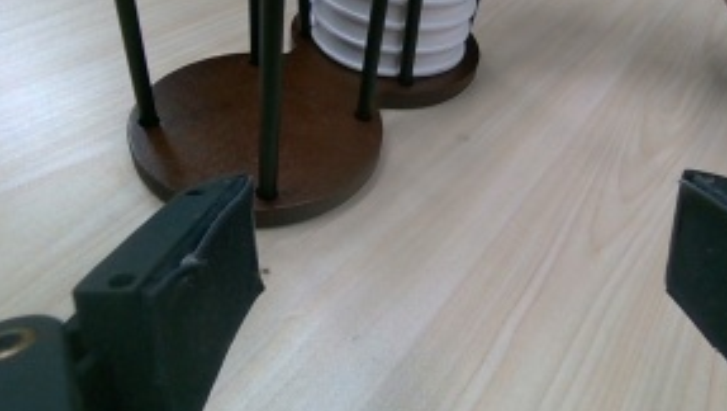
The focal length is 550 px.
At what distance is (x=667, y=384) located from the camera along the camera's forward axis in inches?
7.52

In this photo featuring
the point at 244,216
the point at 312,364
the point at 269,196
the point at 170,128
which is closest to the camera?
the point at 244,216

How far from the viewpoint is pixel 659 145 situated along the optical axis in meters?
0.286

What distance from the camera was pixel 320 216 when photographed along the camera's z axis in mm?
226

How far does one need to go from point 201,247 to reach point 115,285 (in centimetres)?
1.3

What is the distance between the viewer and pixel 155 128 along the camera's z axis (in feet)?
0.767

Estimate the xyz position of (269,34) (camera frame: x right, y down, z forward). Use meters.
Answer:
(-0.027, -0.049, 0.157)

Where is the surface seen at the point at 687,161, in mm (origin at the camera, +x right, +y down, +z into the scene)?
(174, -24, 280)

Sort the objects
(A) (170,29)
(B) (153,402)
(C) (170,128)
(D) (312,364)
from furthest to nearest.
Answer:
1. (A) (170,29)
2. (C) (170,128)
3. (D) (312,364)
4. (B) (153,402)

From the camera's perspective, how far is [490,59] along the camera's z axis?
32.4 centimetres

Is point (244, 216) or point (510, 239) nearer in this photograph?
point (244, 216)

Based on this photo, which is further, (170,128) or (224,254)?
(170,128)

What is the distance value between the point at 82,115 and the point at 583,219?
0.228m

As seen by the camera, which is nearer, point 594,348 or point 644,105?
point 594,348

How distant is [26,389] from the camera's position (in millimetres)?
60

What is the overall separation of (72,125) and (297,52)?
0.358 feet

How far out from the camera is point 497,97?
0.298m

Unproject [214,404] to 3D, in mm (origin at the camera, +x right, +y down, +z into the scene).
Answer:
(-44, 59, 173)

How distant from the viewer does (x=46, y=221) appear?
21.1 cm

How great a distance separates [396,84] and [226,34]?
0.106 meters

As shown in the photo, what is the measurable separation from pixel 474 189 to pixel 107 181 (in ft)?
0.503

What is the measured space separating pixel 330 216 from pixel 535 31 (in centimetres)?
21.9

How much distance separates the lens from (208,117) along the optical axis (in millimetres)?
241
